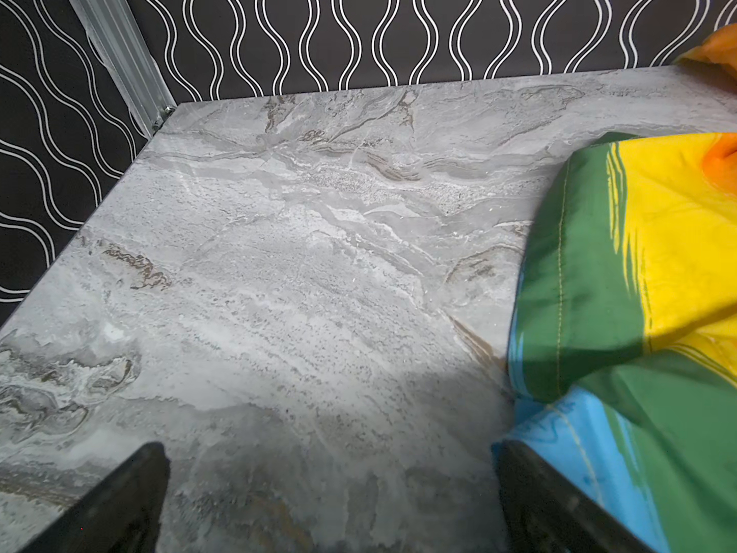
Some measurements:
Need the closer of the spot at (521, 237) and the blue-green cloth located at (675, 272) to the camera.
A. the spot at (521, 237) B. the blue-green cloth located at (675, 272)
B

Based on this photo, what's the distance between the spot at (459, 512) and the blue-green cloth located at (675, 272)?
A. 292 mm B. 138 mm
B

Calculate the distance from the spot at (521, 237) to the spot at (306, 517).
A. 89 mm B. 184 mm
B

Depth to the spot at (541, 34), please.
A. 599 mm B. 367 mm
B

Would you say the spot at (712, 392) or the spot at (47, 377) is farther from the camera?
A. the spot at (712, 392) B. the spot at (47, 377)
B

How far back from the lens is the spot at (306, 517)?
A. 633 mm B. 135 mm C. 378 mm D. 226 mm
B

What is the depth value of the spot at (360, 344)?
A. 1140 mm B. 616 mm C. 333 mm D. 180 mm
D

